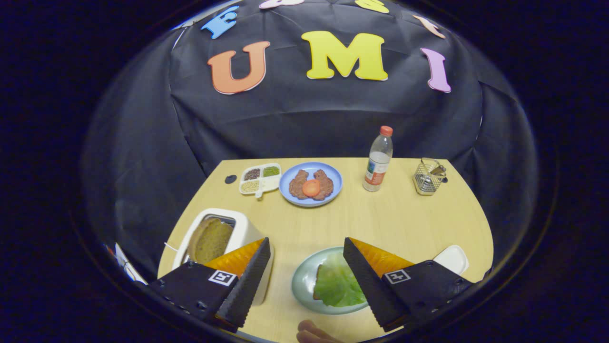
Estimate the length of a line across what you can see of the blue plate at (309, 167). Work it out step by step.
Physical size ≈ 20.4 cm
Edges: (279, 184), (341, 184)
Size in pixels = 341 − 279 = 62 px
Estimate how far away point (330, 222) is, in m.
0.387
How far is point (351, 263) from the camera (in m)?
0.113
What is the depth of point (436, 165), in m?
0.391
